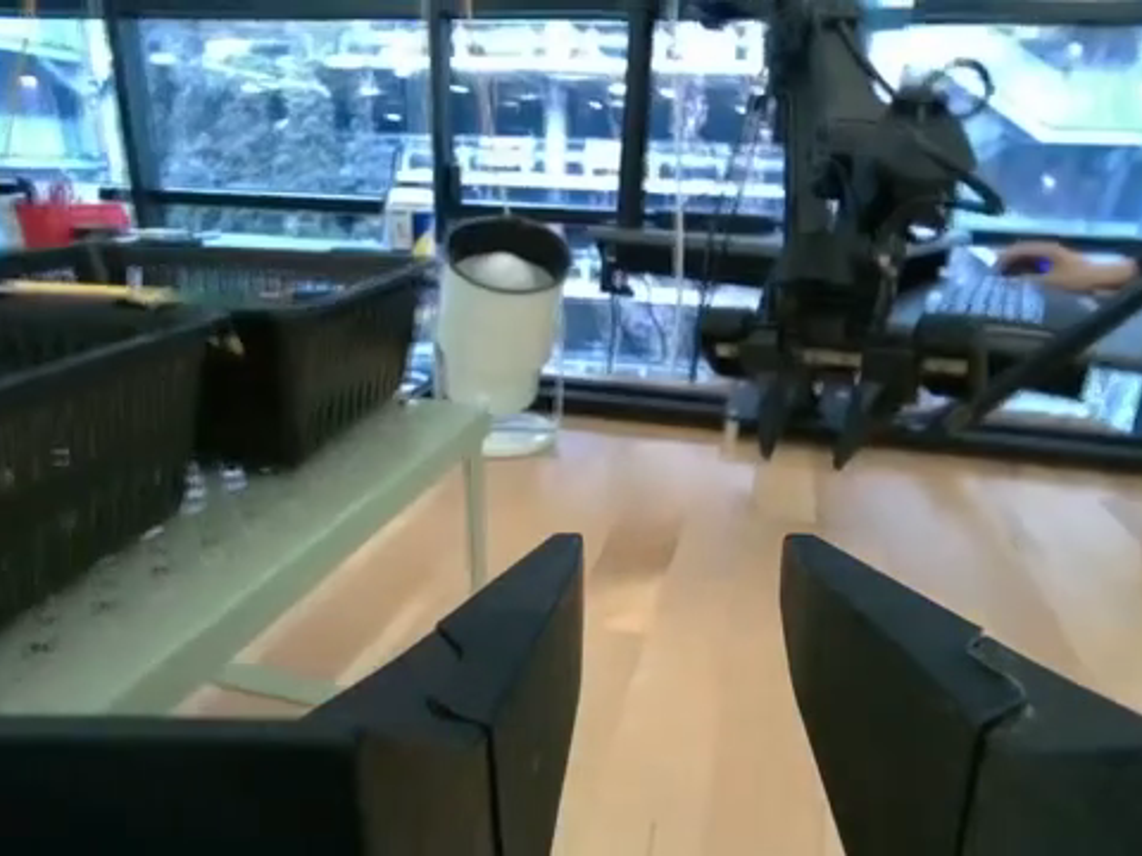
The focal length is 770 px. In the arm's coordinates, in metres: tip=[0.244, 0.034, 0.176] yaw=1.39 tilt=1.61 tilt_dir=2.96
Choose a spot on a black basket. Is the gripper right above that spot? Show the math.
Black basket: pixel (13, 476)
Going straight down, the gripper lands: below the picture
Error right in the picture ≈ -0.125 m
Error up in the picture ≈ 0.038 m
Picture right, in the arm's axes = (cos(yaw), sin(yaw)) = (cos(1.39), sin(1.39)) = (0.180, 0.984)
Picture up, in the arm's axes = (-sin(yaw), cos(yaw)) = (-0.984, 0.180)
Move = error right * picture right + error up * picture up = -0.125 * (0.180, 0.984) + 0.038 * (-0.984, 0.180) = (-0.060, -0.116) m
New position = tip + move = (0.244, 0.034) + (-0.060, -0.116) = (0.184, -0.082) m
Distance to move = sqrt((-0.060)^2 + (-0.116)^2) = 0.131 m
Lined up (within 0.02 m)? 0.131 >= 0.02, so no
